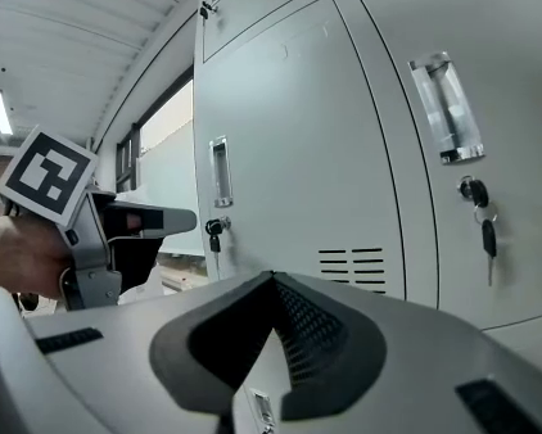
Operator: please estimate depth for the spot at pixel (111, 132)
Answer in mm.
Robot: 2621 millimetres
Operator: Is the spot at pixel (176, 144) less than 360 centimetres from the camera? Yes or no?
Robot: yes
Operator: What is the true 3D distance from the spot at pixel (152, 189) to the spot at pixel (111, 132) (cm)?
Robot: 178.2 centimetres
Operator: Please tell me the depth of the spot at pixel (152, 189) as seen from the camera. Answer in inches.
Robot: 85.7 inches
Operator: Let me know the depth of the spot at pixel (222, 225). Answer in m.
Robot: 0.285 metres
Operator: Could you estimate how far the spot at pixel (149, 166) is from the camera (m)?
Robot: 2.198 metres
